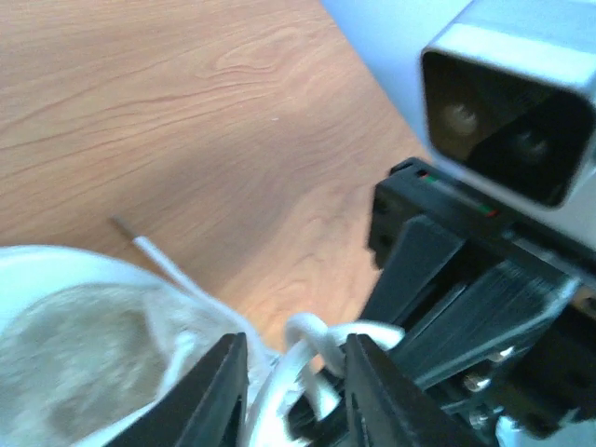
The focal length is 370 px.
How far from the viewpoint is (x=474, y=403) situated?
5.17 inches

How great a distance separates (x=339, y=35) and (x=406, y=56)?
132 millimetres

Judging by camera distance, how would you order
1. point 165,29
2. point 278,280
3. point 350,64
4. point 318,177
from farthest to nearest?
1. point 350,64
2. point 318,177
3. point 165,29
4. point 278,280

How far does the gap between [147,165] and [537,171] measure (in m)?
0.21

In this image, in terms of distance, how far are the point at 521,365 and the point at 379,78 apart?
0.57 meters

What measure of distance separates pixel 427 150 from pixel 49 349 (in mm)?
547

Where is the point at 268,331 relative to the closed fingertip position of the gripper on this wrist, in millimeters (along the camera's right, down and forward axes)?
(-18, 36, 148)

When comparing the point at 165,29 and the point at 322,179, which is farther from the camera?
the point at 322,179

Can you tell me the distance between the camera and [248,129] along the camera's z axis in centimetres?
30.8

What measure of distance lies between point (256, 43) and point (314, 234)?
0.21m

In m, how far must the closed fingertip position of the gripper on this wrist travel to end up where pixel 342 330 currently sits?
0.01

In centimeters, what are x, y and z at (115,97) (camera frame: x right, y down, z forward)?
(-11.7, -8.3, 23.5)

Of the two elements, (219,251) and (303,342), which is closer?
(303,342)

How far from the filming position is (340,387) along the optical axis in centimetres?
10.1

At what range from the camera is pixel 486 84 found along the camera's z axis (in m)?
0.08

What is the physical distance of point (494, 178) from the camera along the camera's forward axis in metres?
0.10

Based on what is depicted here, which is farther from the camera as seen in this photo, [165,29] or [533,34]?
[165,29]

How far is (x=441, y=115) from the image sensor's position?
99 mm

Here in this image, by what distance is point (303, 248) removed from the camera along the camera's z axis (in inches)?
11.67

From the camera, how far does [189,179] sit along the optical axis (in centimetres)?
24.9

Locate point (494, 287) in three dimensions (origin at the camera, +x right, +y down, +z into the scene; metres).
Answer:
(0.057, 0.018, 0.103)

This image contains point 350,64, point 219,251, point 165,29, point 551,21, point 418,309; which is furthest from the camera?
point 350,64

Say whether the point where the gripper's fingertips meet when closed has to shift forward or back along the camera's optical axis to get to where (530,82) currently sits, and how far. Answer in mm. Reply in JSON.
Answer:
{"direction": "back", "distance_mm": 20}

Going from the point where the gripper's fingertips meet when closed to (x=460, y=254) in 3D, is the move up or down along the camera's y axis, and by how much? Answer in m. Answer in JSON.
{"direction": "up", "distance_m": 0.025}

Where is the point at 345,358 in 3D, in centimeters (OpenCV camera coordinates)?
(1.2, 3.0, 8.2)

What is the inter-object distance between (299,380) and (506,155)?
81mm

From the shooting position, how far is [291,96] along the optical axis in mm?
371
